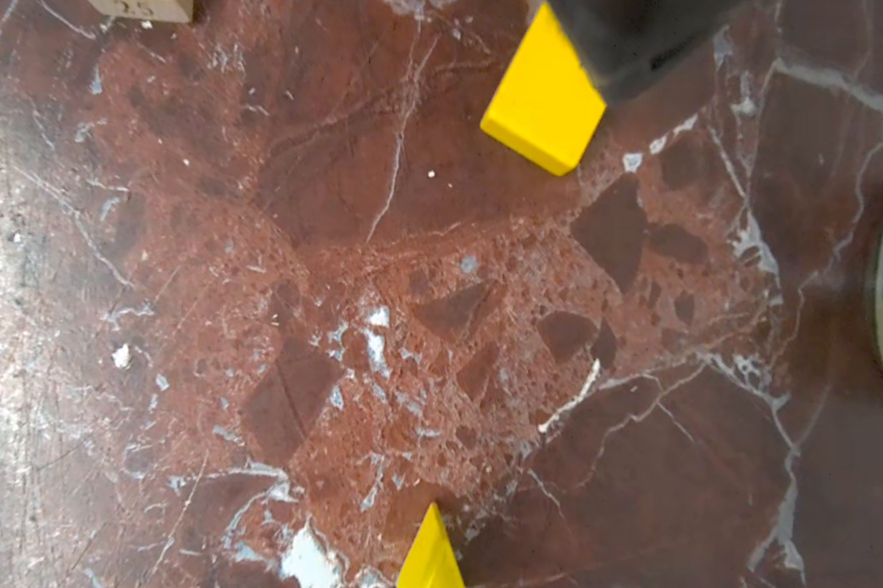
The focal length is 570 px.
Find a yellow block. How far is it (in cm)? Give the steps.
Location: (543, 113)
Edge pixels: (509, 67), (601, 115)
Span in pixels = √((601 − 509)² + (115 − 67)²) = 104 px
Actual span ≈ 2.9 cm
Distance from the camera = focal length × actual span ÷ span in pixels = 570 × 2.9 ÷ 104 = 15.9 cm
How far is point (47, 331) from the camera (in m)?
0.16
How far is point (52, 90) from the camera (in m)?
0.16
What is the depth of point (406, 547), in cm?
17.1
